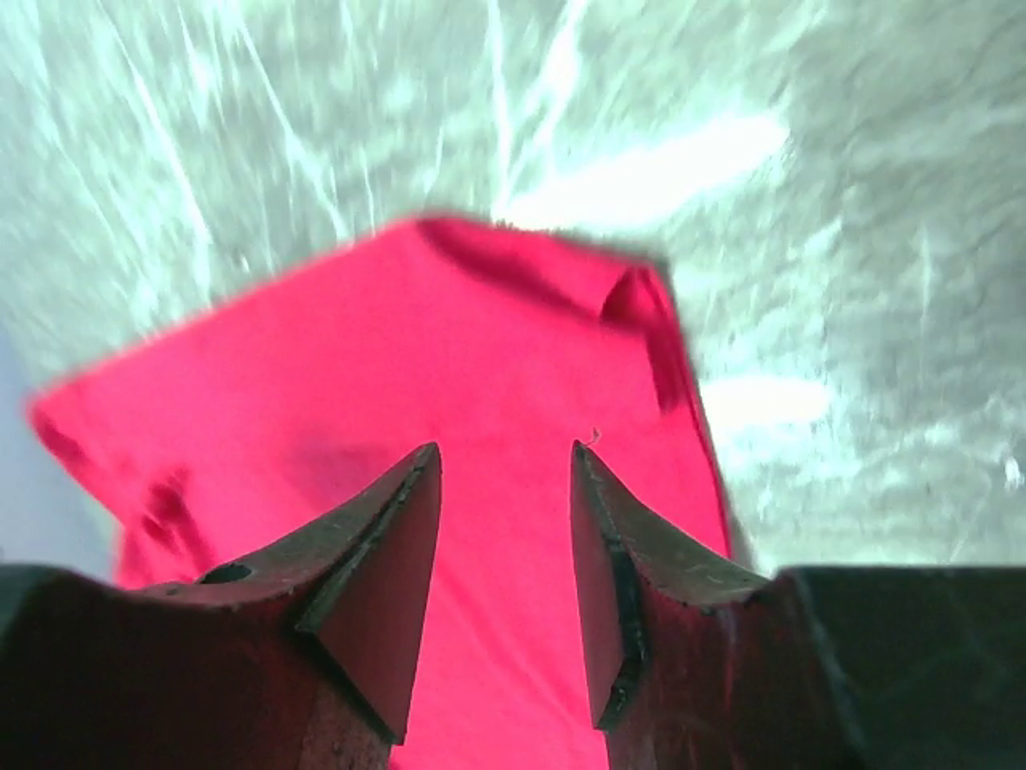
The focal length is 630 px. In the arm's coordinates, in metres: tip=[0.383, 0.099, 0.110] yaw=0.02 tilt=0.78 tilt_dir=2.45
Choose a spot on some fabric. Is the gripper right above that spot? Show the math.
Fabric: at (492, 344)
Going straight down, the gripper lands at: (669, 355)
Error right in the image: about -0.076 m
Error up in the image: about -0.011 m
Image right, in the arm's axes = (cos(yaw), sin(yaw)) = (cos(0.02), sin(0.02)) = (1.000, 0.020)
Image up, in the arm's axes = (-sin(yaw), cos(yaw)) = (-0.020, 1.000)
Move = error right * image right + error up * image up = -0.076 * (1.000, 0.020) + (-0.011) * (-0.020, 1.000) = (-0.076, -0.013) m
Target = tip + move = (0.383, 0.099) + (-0.076, -0.013) = (0.307, 0.086) m
Length of the move = sqrt((-0.076)^2 + (-0.013)^2) = 0.077 m
Lined up (within 0.02 m)? 0.077 >= 0.02, so no
